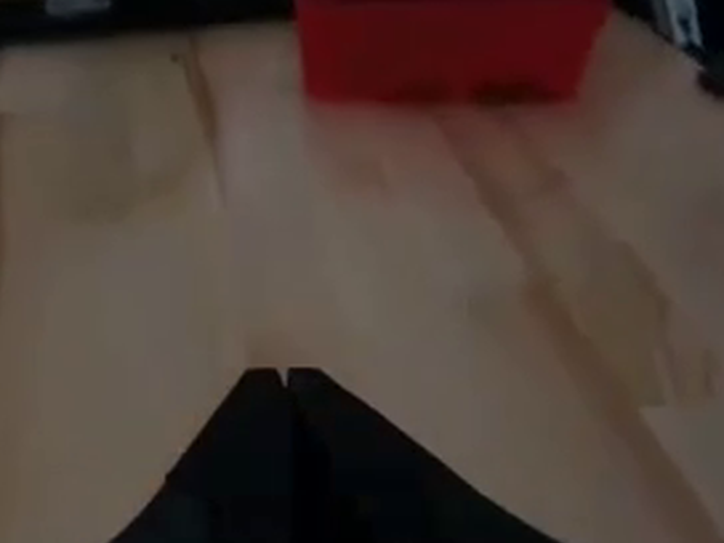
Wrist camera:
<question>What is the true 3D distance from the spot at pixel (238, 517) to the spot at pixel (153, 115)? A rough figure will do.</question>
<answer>distance from the spot at pixel (238, 517) to the spot at pixel (153, 115) is roughly 20 inches</answer>
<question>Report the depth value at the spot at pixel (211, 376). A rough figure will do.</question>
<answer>The spot at pixel (211, 376) is at a depth of 13 inches.</answer>
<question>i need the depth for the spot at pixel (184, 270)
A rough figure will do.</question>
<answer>The spot at pixel (184, 270) lies at roughly 16 inches from the camera.</answer>
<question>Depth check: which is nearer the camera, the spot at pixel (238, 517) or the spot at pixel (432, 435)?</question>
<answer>Between the spot at pixel (238, 517) and the spot at pixel (432, 435), the lens is nearest to the spot at pixel (238, 517).</answer>
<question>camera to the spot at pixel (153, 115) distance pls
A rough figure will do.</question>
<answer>In this image, the depth of the spot at pixel (153, 115) is roughly 21 inches.</answer>
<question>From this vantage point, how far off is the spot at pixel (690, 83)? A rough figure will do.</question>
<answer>Relative to the camera, the spot at pixel (690, 83) sits at a depth of 23 inches.</answer>
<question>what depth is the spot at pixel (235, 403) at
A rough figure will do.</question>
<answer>Measured from the camera, the spot at pixel (235, 403) is 4 inches away.</answer>
